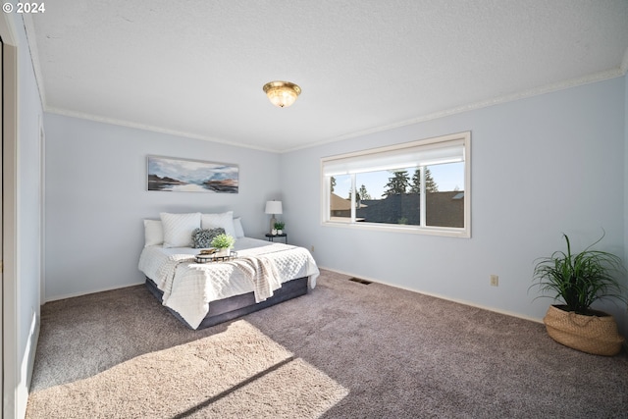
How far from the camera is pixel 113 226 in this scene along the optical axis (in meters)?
3.64

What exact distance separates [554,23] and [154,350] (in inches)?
144

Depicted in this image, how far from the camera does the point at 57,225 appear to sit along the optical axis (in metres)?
3.26

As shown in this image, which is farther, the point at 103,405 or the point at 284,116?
the point at 284,116

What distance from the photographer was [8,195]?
136 cm

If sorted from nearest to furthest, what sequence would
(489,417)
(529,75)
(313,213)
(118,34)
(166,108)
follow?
(489,417) → (118,34) → (529,75) → (166,108) → (313,213)

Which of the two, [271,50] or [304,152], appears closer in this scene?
[271,50]

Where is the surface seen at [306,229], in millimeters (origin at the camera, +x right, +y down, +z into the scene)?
(-137, 366, 5062)

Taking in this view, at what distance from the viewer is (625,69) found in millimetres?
2201

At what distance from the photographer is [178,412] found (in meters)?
1.55

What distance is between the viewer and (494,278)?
2982mm

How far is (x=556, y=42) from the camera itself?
190 cm

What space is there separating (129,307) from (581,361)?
420 cm

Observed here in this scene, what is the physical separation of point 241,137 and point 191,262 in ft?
8.18

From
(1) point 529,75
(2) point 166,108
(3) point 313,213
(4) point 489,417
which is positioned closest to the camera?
(4) point 489,417

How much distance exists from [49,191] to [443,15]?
430 centimetres

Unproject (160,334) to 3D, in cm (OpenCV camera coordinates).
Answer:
(-139, 113, 245)

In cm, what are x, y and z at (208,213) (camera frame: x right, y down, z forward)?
(-176, 7, 453)

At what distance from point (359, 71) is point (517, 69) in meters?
1.32

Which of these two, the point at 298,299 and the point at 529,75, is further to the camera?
the point at 298,299

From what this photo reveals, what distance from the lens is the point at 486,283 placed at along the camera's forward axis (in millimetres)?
3035

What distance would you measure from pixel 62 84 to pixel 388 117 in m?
3.49

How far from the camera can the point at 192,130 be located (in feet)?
13.7
